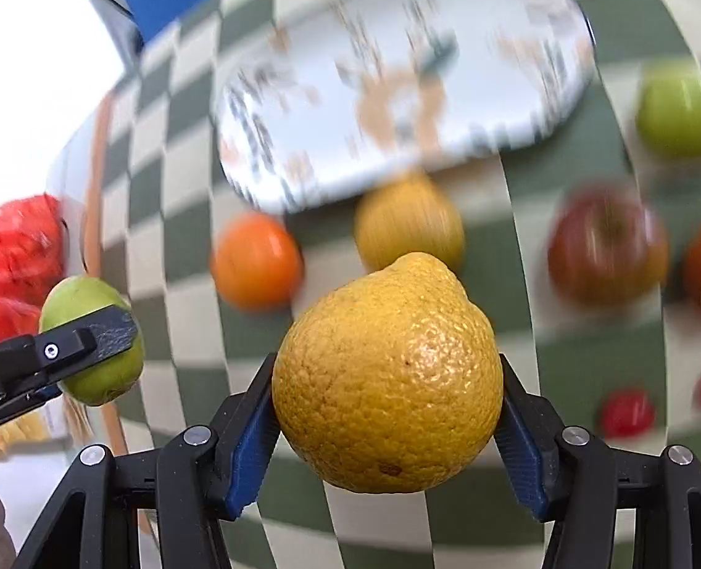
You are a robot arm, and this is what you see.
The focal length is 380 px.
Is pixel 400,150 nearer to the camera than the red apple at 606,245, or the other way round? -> The red apple at 606,245.
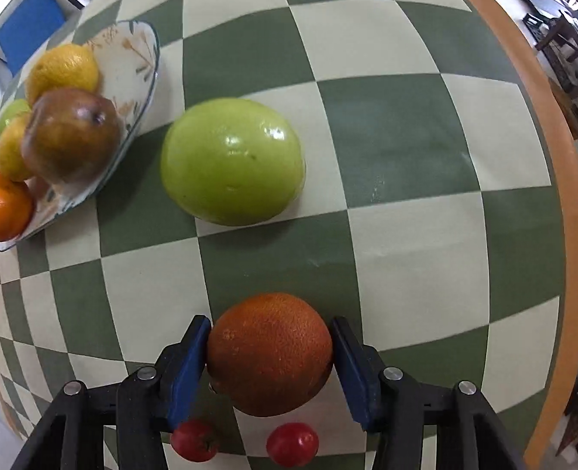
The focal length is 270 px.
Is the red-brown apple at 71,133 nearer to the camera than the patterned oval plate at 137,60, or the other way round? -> The red-brown apple.
